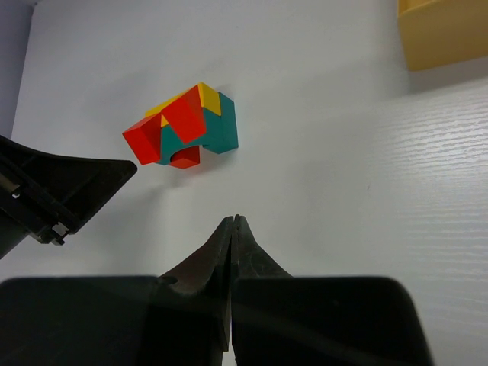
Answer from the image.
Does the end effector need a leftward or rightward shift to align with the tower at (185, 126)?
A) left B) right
A
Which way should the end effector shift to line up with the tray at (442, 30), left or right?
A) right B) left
A
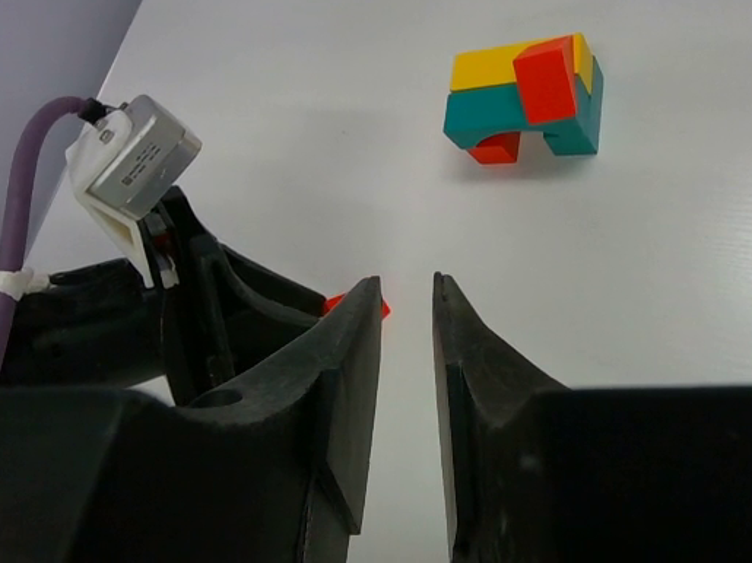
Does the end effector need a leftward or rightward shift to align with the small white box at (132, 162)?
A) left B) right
A
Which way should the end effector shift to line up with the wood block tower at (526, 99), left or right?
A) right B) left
A
